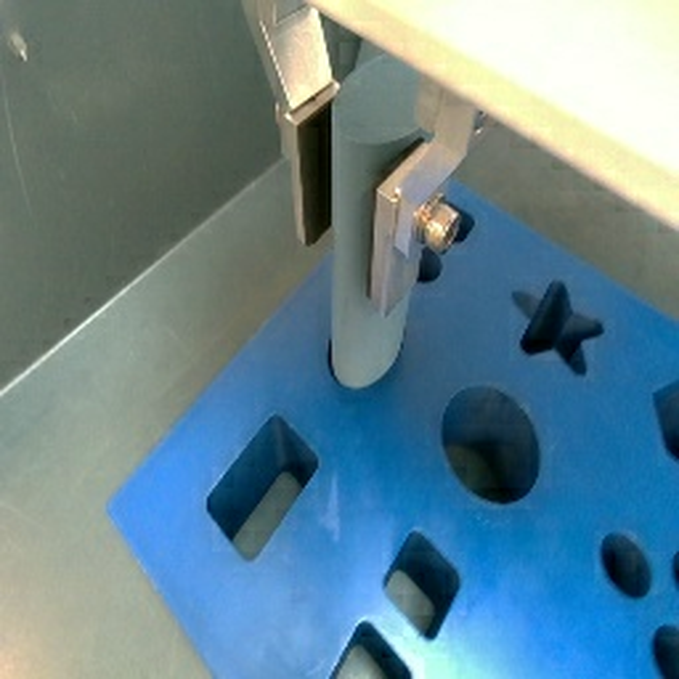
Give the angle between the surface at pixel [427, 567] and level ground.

90°

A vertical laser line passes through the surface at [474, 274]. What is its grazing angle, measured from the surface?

90°

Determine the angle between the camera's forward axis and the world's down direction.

36°

